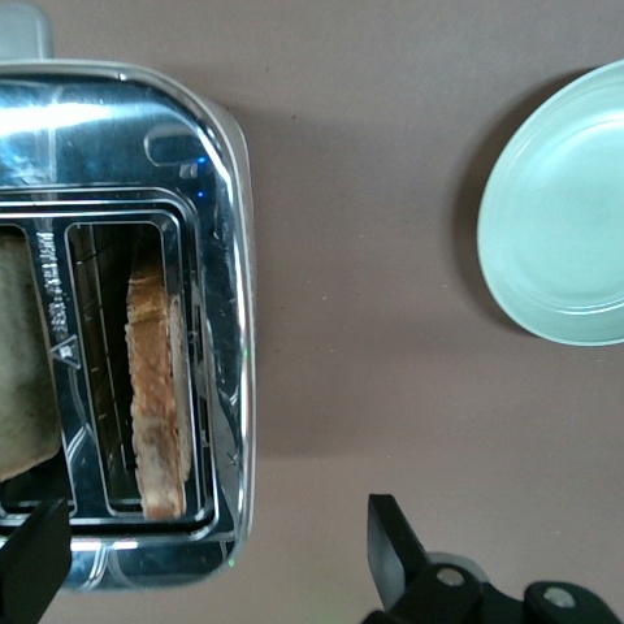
**Guess how far the toaster near column 77, row 156 is from the lens. Roughly is fine. Use a full sentence.**
From the lens, the toaster near column 77, row 156 is about 179 mm away.

**How far off is the plate near column 571, row 221 from the hand's fingertips? Roughly is fine. Use a full sentence.**
The distance from the fingertips to the plate near column 571, row 221 is 340 mm.

**In the wrist camera image, what side-to-side and up-down translation aligns the tool tip with the toaster near column 77, row 156? Roughly is fine. Use a full sentence.**
Centering the claw on the toaster near column 77, row 156 means moving it 53 mm to the left and 118 mm up.

